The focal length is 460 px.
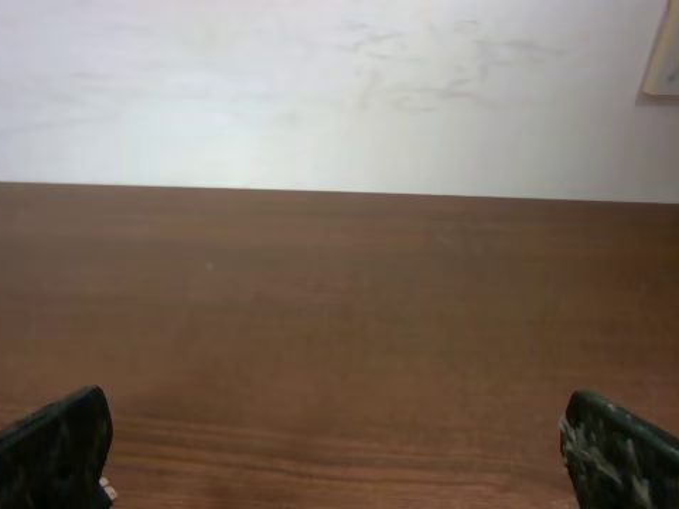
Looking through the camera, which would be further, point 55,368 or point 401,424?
point 55,368

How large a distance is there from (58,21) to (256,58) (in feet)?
0.78

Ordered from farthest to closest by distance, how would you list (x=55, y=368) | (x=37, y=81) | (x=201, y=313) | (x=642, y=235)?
1. (x=37, y=81)
2. (x=642, y=235)
3. (x=201, y=313)
4. (x=55, y=368)

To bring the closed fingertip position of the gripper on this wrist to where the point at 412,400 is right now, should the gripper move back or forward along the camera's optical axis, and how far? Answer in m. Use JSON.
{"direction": "forward", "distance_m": 0.220}

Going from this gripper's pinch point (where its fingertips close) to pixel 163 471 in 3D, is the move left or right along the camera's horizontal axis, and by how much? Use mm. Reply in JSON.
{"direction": "left", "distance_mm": 102}

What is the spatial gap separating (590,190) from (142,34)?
1.957 ft

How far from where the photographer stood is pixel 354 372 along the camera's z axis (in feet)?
1.10

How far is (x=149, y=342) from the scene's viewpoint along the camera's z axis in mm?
361

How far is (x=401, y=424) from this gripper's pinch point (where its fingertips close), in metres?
0.22

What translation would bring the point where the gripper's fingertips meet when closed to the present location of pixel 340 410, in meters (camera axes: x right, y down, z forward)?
(0.001, 0.070, 0.212)

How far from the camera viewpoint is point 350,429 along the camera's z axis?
0.29 meters

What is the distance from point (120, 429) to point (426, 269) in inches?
11.76

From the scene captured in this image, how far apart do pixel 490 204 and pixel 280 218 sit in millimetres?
272

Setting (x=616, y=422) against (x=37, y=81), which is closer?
(x=616, y=422)

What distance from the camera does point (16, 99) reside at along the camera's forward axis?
58.4 centimetres

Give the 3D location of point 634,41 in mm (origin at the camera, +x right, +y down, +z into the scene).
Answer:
(333, -240, 514)

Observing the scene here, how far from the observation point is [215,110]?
579 mm

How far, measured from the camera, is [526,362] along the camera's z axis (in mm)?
349

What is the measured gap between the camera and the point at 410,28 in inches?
20.49

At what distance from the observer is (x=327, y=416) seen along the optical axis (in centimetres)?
30.3

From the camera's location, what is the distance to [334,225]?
541 mm

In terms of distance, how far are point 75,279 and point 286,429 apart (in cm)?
27.6

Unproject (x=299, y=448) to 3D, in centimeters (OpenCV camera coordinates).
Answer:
(-2.5, 11.9, 28.2)

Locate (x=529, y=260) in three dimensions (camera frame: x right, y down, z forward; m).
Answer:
(0.197, 0.007, 0.477)

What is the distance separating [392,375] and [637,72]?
472mm

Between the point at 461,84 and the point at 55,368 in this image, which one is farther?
the point at 461,84

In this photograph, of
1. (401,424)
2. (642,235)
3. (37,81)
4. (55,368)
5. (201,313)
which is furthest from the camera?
(37,81)
